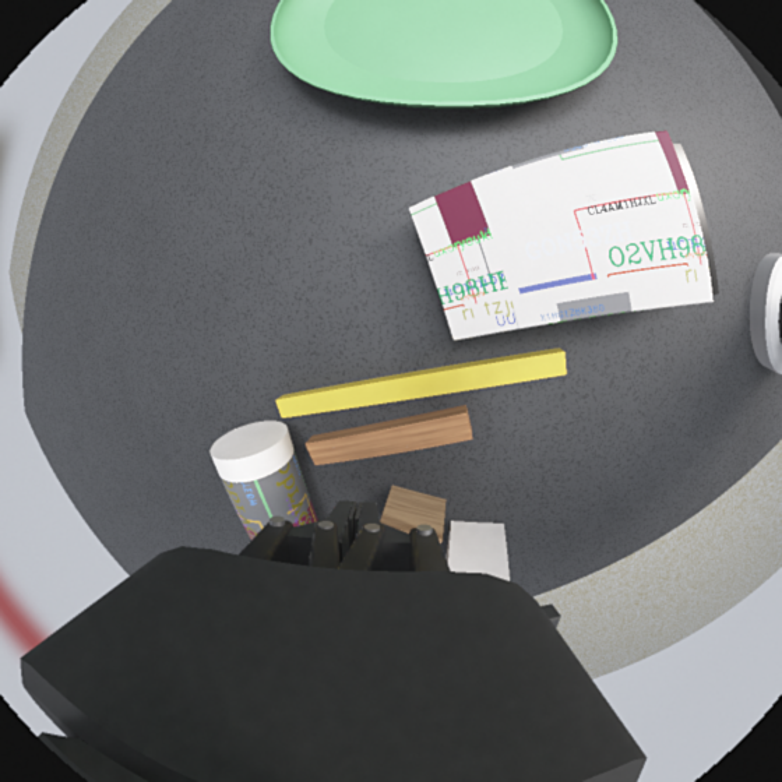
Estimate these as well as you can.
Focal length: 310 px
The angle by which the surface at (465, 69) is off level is 0 deg.
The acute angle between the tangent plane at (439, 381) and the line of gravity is 90 deg.
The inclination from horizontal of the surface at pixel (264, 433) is 90 deg.
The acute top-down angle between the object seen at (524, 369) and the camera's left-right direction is 14 deg.
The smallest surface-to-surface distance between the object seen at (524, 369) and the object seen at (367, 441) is 0.5 inches.
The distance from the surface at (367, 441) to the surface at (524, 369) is 3.8 inches.
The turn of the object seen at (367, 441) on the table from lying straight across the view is 18 deg.
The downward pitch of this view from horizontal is 66 deg.
